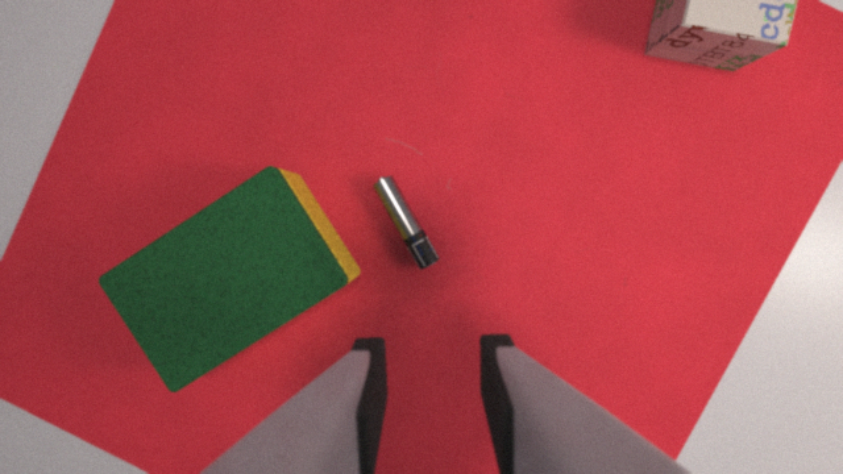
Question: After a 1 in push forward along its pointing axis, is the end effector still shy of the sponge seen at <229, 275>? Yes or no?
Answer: yes

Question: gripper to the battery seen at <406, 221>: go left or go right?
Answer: left

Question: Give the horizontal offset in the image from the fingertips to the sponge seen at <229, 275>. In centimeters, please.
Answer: 8.0 cm to the left

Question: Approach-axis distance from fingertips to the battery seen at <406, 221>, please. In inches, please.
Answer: 3.0 in

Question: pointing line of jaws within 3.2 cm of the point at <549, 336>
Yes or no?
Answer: no

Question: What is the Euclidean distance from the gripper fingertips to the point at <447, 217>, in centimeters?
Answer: 9.3 cm

